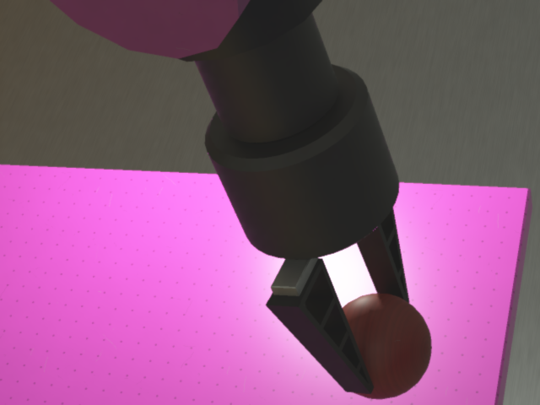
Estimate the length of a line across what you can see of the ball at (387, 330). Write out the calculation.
Physical span ≈ 5.4 cm
Edges: (382, 293), (397, 396)
Apparent span = √((397 - 382)² + (396 - 293)²) = 104 px
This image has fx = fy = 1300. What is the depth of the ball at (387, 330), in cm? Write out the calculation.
Depth = focal length · physical span / apparent span = 1300 · 5.4 / 104 = 67.5 cm
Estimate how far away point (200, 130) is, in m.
2.224
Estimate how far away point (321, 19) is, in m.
2.335
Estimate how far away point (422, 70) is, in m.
2.198
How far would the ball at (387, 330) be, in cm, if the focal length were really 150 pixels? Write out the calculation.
Depth = focal length · physical span / apparent span = 150 · 5.4 / 104 = 7.8 cm
